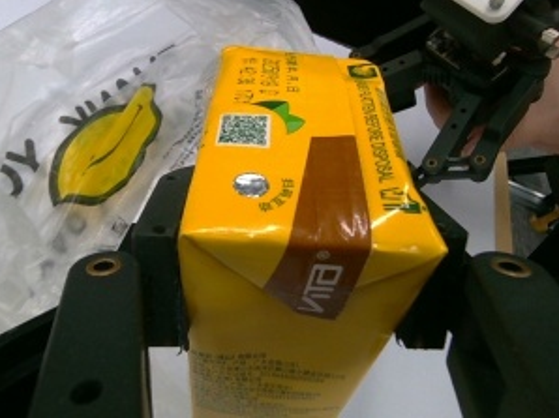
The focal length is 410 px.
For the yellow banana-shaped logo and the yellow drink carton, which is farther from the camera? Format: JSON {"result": "yellow banana-shaped logo"}
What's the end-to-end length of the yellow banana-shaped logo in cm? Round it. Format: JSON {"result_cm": 10}
